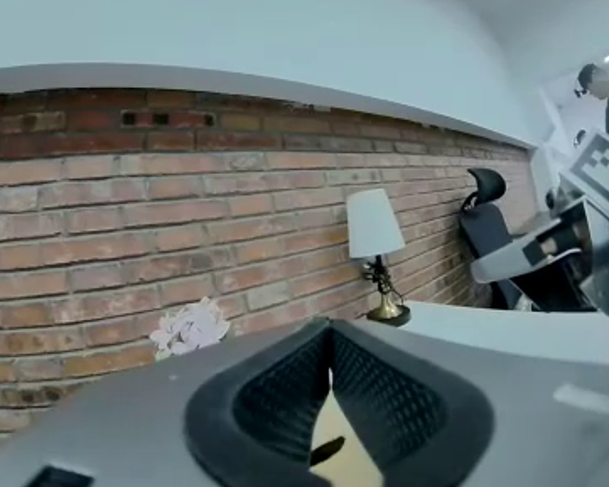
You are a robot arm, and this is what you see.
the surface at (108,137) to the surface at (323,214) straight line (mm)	594
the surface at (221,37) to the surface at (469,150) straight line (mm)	1416
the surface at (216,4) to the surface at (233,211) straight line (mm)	536
